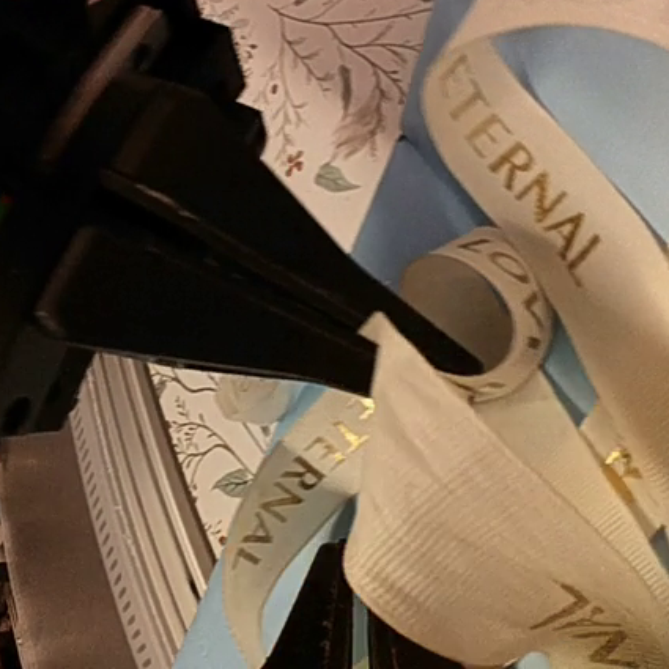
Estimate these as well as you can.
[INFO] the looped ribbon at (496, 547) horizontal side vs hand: Right
